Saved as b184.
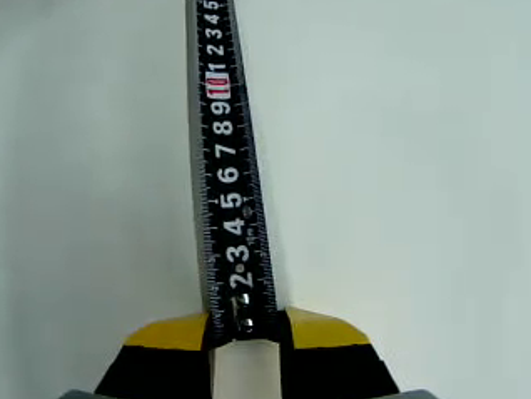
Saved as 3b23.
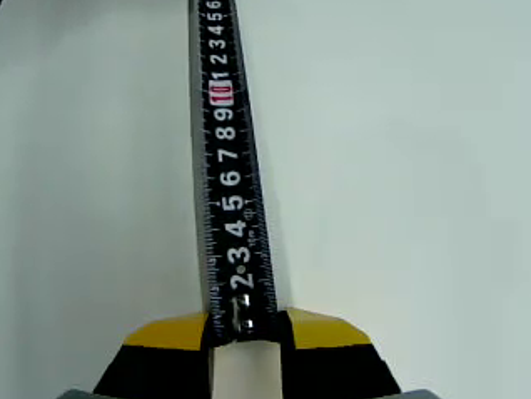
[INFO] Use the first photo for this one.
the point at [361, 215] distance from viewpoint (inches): 5.7
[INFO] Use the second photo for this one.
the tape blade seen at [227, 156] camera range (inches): 5.3
